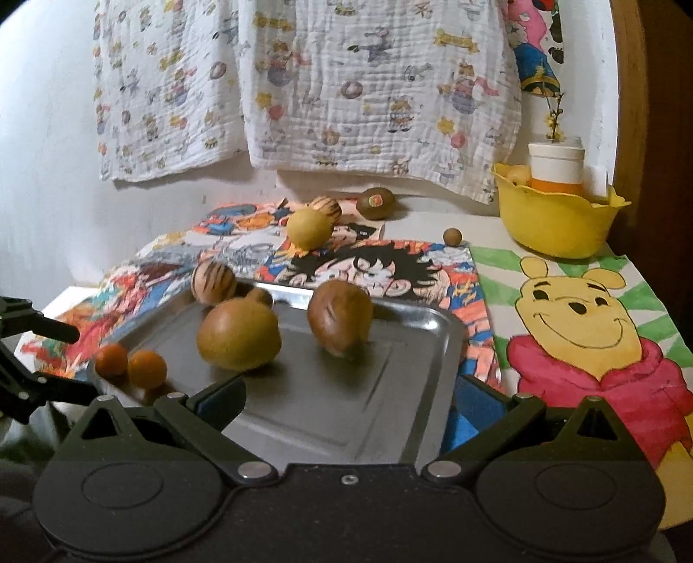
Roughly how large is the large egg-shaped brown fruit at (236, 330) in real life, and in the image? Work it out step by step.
Physical size ≈ 5.4 cm
Endpoints: (231, 299), (243, 371)
Apparent size = √((243 - 231)² + (371 - 299)²) = 73 px
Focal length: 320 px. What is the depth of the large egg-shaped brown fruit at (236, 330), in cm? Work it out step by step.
Depth = focal length × physical size / apparent size = 320 × 5.4 / 73 = 23.7 cm
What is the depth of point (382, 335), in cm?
26.9
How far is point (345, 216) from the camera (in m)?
0.552
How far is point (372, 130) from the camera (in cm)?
48.3
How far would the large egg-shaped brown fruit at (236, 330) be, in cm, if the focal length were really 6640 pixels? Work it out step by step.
Depth = focal length × physical size / apparent size = 6640 × 5.4 / 73 = 491.2 cm
